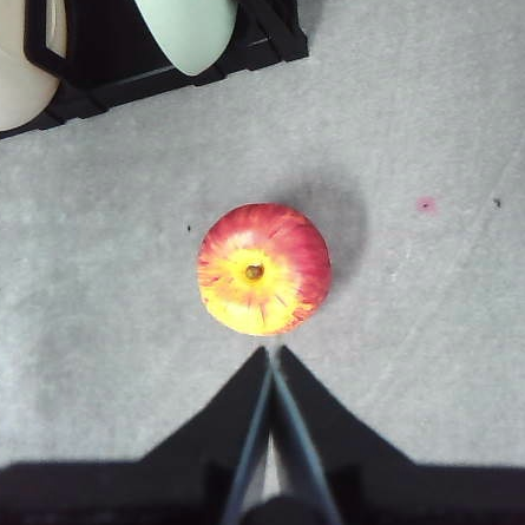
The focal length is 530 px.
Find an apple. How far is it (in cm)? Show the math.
Pixel: (263, 263)
Edges: (199, 277), (330, 260)
Size in the image = √((330 - 199)² + (277 - 260)²) = 132 px
True size ≈ 7.1 cm
Depth = focal length × true size / size in the image = 530 × 7.1 / 132 = 28.5 cm
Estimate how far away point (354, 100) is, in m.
0.329
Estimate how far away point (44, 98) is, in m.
0.373
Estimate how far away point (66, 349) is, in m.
0.400
